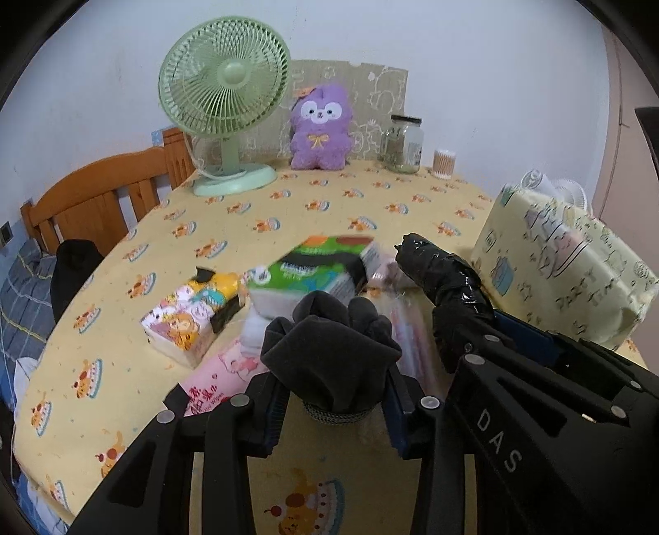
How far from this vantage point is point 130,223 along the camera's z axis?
0.61 metres

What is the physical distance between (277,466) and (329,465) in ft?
0.09

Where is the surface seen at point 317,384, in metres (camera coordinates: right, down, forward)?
(-0.006, 0.036, 0.090)

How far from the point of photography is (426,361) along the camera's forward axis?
0.16 meters

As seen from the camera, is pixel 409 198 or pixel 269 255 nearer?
pixel 269 255

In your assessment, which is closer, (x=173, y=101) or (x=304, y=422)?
(x=304, y=422)

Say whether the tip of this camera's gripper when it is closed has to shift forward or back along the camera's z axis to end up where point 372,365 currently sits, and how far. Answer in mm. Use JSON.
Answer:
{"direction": "back", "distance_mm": 42}

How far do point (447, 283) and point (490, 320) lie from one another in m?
0.04

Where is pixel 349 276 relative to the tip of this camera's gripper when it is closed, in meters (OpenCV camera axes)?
(0.009, -0.041, 0.003)

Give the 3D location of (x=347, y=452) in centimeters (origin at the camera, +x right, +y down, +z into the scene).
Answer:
(0.8, 8.6, 11.3)

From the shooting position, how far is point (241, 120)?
1.063 feet

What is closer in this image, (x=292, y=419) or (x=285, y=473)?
(x=285, y=473)

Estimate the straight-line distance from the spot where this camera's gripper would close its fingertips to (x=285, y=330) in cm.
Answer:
4.2

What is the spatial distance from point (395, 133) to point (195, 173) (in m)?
0.50

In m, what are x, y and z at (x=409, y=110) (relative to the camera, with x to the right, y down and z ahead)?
(0.205, -0.474, 0.533)

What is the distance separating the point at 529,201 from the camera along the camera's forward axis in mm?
145

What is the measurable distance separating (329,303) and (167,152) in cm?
68.4

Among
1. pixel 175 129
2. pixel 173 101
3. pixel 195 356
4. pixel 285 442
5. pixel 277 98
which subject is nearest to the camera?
pixel 285 442

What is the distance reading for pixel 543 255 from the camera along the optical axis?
135 millimetres

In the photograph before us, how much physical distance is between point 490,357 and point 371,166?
0.59 meters

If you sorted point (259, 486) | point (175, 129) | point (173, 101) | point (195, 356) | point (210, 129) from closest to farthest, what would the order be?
1. point (259, 486)
2. point (195, 356)
3. point (173, 101)
4. point (210, 129)
5. point (175, 129)

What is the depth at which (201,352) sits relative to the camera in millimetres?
152

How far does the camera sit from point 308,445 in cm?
11.6

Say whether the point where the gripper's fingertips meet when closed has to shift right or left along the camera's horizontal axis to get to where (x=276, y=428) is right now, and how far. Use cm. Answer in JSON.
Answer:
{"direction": "left", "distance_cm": 1.9}

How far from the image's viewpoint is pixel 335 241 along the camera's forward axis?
0.16 m

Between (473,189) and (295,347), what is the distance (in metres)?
0.60

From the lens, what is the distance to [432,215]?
0.35 meters
